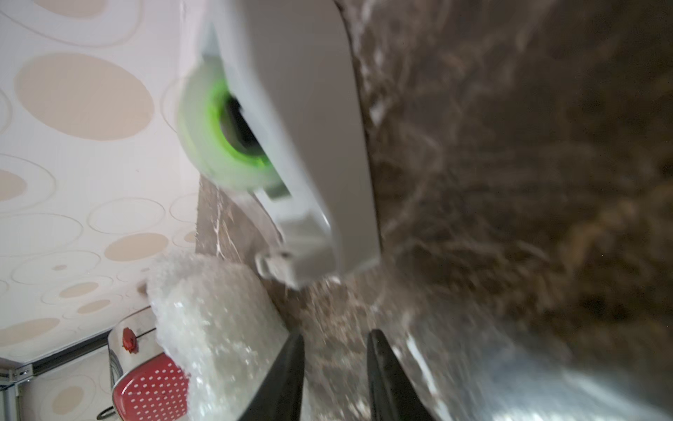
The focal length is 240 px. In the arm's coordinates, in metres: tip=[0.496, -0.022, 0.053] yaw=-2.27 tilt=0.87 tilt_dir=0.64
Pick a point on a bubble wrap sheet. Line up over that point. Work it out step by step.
Bubble wrap sheet: at (221, 329)
Spot straight below the gripper: (390, 305)
Gap right in the picture ≈ -0.097 m
Gap up in the picture ≈ -0.046 m
Picture right, in the arm's axes = (cos(yaw), sin(yaw)) = (cos(-2.27), sin(-2.27)) = (-0.644, -0.765)
Picture up, in the arm's axes = (-sin(yaw), cos(yaw)) = (0.765, -0.644)
Move = gap right · picture right + gap up · picture up = -0.097 · (-0.644, -0.765) + (-0.046) · (0.765, -0.644) = (0.027, 0.104) m
Goal = tip + move = (0.496, -0.022) + (0.027, 0.104) = (0.523, 0.082) m
Distance to move = √(0.027² + 0.104²) = 0.107 m
Lined up to begin with (within 0.02 m)? 0.107 ≥ 0.02, so no
